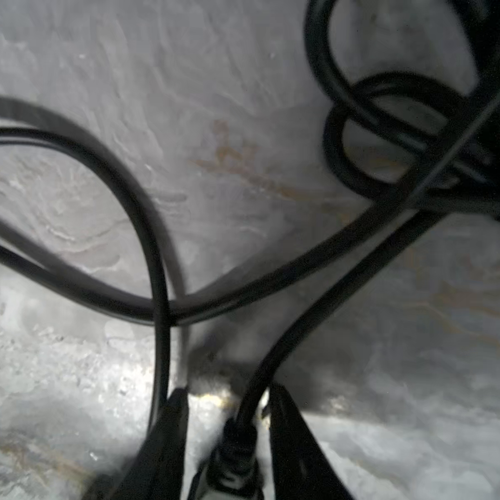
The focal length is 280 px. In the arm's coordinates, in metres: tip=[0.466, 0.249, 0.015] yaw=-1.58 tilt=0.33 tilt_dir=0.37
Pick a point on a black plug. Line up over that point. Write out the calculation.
Black plug: pixel (235, 450)
Going straight down, the gripper lands at: (232, 404)
Gap right in the image ≈ 0.003 m
Gap up in the image ≈ -0.007 m
Image right, in the arm's axes = (cos(yaw), sin(yaw)) = (cos(-1.58), sin(-1.58)) = (-0.009, -1.000)
Image up, in the arm's axes = (-sin(yaw), cos(yaw)) = (1.000, -0.009)
Move = gap right × image right + gap up × image up = 0.003 × (-0.009, -1.000) + (-0.007) × (1.000, -0.009) = (-0.007, -0.003) m
New position = tip + move = (0.466, 0.249) + (-0.007, -0.003) = (0.459, 0.246) m
Distance to move = √((-0.007)² + (-0.003)²) = 0.008 m
Lined up to begin with (within 0.02 m)? 0.008 < 0.02, so yes
